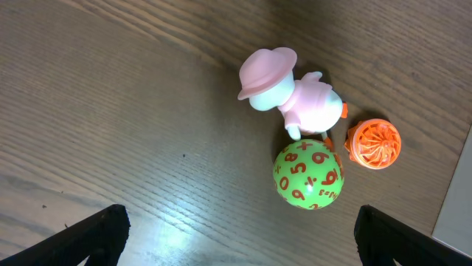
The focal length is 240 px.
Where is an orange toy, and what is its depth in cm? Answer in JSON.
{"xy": [372, 144], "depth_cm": 24.4}
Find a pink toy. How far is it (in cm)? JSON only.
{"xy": [312, 108], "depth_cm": 22.2}
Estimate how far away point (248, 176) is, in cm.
26.4
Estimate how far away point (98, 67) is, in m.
0.25
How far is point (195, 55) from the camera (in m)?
0.26
